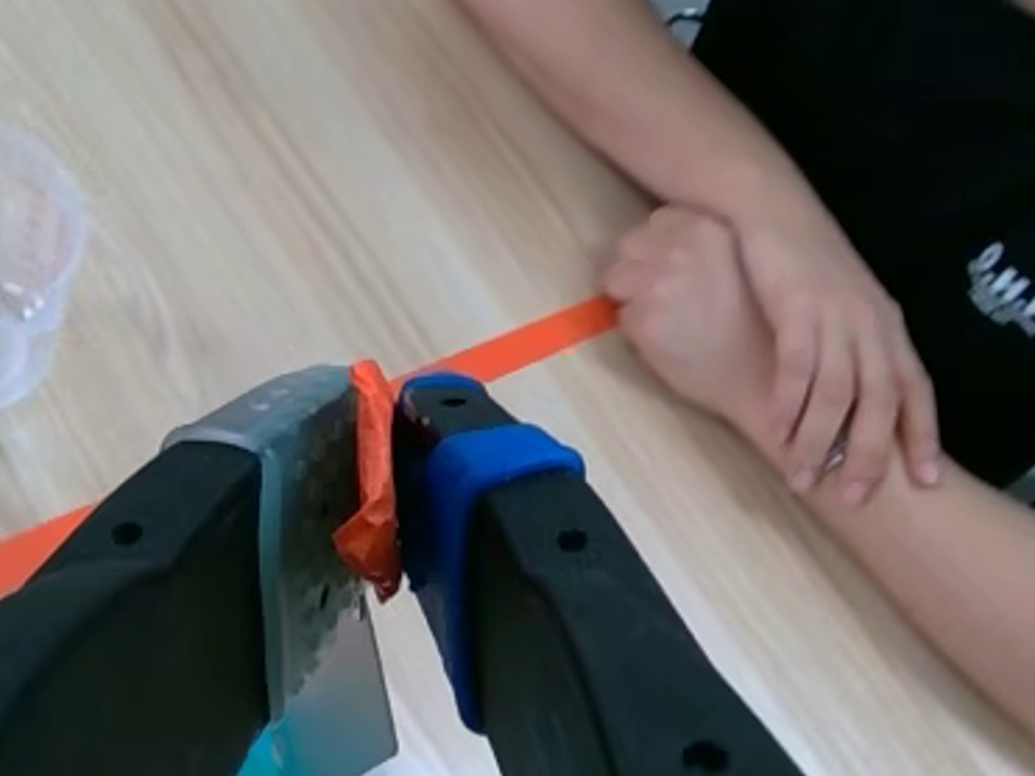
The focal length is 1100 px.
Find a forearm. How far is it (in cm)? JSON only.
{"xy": [556, 1], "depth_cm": 59.6}
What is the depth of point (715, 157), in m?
0.568
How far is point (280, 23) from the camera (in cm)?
60.0
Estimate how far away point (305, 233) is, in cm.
53.6
